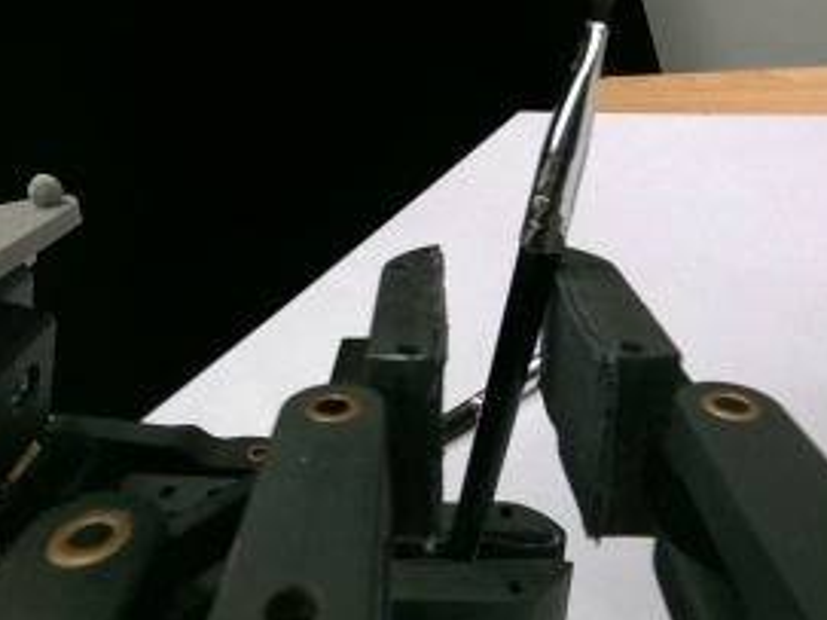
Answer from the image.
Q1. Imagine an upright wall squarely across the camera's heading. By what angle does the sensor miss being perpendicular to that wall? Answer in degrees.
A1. 59

